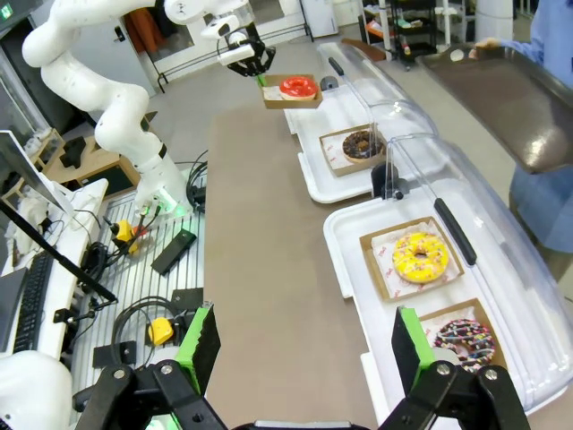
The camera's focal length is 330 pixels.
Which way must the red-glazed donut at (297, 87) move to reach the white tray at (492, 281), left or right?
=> right
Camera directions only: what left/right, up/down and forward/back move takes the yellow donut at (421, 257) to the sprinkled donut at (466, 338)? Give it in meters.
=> right: 0.032, down: 0.105, back: 0.113
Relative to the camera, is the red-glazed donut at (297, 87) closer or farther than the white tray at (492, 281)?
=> farther
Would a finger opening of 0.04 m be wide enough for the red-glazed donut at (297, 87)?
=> no
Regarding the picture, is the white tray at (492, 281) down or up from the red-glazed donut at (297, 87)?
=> down
